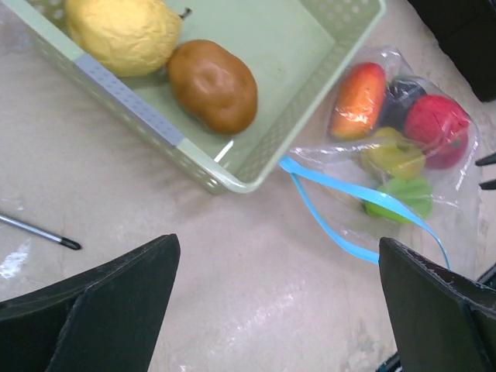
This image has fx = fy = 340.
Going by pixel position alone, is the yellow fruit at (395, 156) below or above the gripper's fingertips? above
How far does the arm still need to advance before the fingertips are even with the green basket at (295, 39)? about 32.7 centimeters
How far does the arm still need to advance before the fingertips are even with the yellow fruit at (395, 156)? about 21.0 centimeters
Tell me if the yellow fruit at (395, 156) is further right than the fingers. yes
